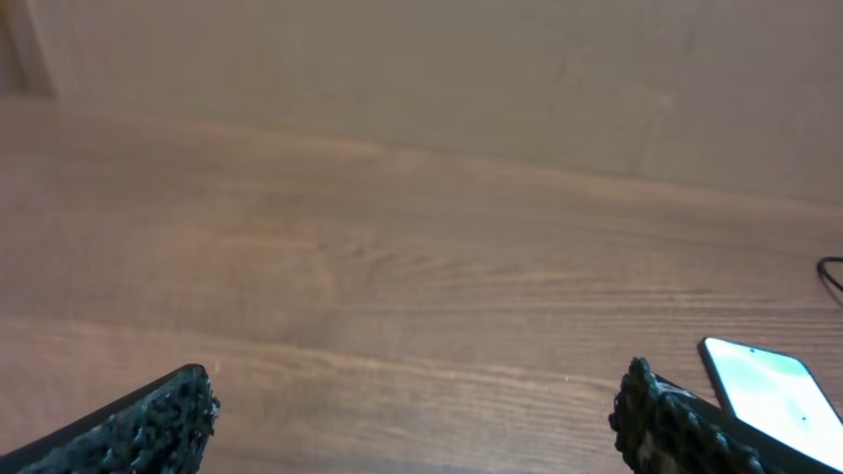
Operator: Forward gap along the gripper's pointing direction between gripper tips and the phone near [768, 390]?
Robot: 15.2 centimeters.
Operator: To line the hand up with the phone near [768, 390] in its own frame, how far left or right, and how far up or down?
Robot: Right 24.6 centimeters and down 15.7 centimeters.
